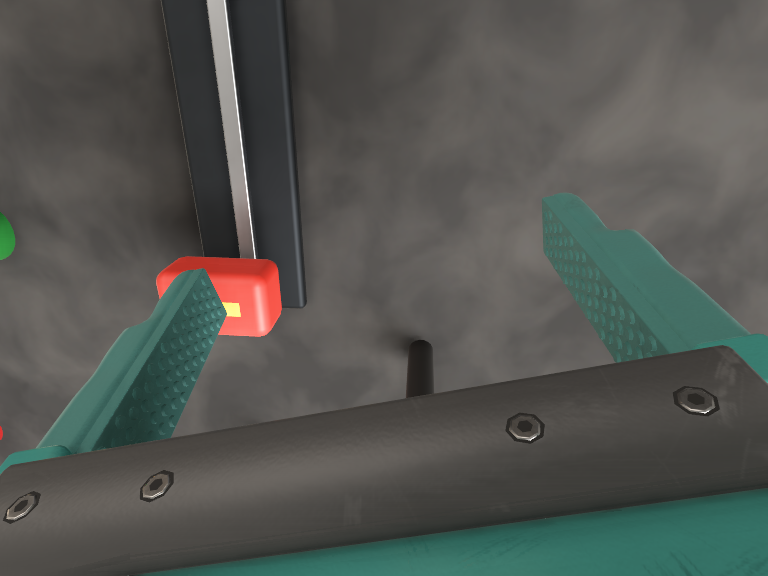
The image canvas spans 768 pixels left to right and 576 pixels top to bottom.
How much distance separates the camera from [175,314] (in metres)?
0.130

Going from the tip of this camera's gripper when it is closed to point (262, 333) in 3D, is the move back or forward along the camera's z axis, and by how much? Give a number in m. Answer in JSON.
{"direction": "forward", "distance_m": 0.033}

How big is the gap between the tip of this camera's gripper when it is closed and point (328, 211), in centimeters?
7.5

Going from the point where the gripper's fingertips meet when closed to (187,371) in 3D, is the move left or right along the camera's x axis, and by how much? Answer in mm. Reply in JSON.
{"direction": "left", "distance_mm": 53}

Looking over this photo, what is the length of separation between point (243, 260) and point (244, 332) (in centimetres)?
3.0

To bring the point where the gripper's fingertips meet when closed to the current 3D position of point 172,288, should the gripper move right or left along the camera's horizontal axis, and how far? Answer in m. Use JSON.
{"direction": "left", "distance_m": 0.062}

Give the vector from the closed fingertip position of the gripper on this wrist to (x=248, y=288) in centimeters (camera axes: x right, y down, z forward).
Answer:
(-4.9, 1.0, 2.4)

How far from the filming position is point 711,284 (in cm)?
21.9

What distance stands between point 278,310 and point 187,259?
43 mm

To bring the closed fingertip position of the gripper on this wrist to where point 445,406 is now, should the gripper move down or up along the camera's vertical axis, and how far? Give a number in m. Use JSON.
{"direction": "down", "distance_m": 0.026}

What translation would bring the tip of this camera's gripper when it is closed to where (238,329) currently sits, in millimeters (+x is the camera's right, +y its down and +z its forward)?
(-55, 26, 32)

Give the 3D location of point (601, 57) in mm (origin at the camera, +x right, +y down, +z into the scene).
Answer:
(87, -92, 183)

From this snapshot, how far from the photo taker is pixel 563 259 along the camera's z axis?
0.131 m

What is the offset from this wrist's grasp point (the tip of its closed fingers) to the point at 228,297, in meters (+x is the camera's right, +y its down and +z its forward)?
(-0.057, 0.013, 0.026)

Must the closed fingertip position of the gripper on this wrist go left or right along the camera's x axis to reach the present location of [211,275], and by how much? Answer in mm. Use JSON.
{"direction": "left", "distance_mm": 64}

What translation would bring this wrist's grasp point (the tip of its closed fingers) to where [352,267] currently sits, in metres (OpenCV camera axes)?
(-0.012, -0.001, 0.078)

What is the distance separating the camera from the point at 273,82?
0.621ft

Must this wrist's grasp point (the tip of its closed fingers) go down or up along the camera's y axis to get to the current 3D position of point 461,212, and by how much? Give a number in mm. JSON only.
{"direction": "up", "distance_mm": 26}

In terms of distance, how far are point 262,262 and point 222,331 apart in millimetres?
32

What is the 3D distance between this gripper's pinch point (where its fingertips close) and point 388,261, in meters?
0.075
